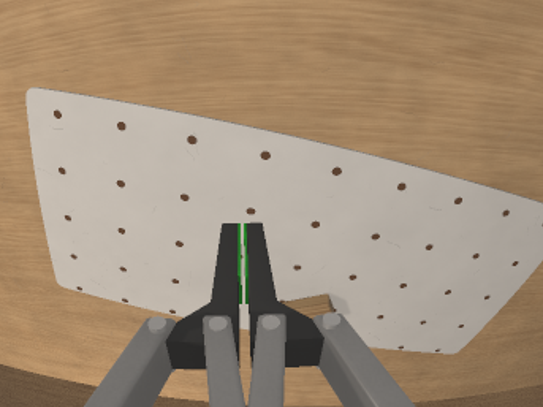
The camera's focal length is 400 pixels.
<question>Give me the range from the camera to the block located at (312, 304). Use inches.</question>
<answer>15 in.</answer>
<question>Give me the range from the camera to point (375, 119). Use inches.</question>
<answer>11 in.</answer>
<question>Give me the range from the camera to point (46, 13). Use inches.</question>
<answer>9 in.</answer>
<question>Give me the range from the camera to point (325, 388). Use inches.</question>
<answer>21 in.</answer>
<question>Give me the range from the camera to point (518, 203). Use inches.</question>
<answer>12 in.</answer>
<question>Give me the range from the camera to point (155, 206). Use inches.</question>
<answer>13 in.</answer>
